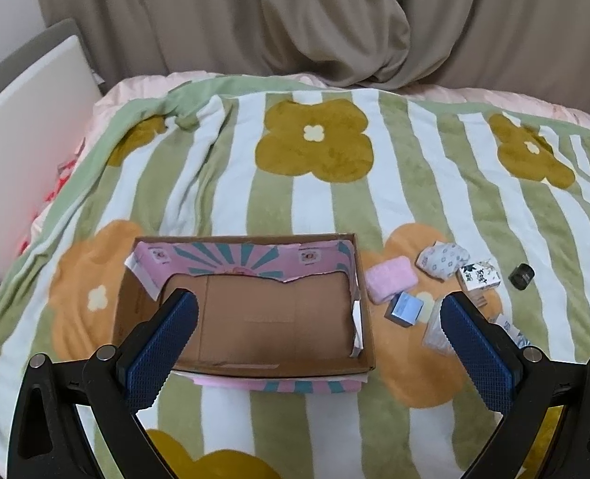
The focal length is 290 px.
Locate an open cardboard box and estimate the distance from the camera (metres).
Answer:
[245, 322], 0.407 metres

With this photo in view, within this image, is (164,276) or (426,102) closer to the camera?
(164,276)

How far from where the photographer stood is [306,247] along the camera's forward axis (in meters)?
0.368

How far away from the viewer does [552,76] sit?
0.563 m

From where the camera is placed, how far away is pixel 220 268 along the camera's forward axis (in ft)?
1.394

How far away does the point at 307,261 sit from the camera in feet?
1.295

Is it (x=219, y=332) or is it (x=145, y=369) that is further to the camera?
(x=219, y=332)

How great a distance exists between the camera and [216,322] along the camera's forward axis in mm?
410

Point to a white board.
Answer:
(15,149)

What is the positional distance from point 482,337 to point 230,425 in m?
0.368

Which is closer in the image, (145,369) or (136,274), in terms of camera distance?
(145,369)

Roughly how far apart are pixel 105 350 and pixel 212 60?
89.9 cm

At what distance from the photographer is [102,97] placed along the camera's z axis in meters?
0.712

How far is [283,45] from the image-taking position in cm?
69.6

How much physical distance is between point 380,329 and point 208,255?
0.858 ft

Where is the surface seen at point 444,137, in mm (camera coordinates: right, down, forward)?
(351, -238, 585)

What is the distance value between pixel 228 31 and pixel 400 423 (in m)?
0.956

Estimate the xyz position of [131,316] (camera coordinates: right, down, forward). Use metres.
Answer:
(-0.228, 0.111, 0.346)

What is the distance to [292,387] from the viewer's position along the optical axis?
0.343m
